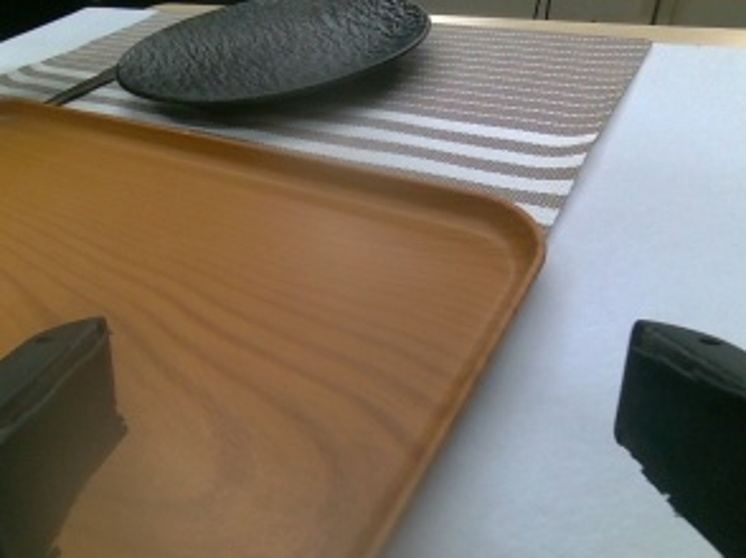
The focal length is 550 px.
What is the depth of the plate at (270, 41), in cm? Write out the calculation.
Actual span: about 20.4 cm
Edges: (119, 62), (422, 38)
Span in the image = sqrt((422 - 119)^2 + (62 - 38)^2) = 304 px
Distance from the camera = focal length * actual span / span in the image = 550 * 20.4 / 304 = 36.9 cm
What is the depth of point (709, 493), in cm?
7.3
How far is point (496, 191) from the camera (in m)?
0.24
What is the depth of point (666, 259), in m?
0.20
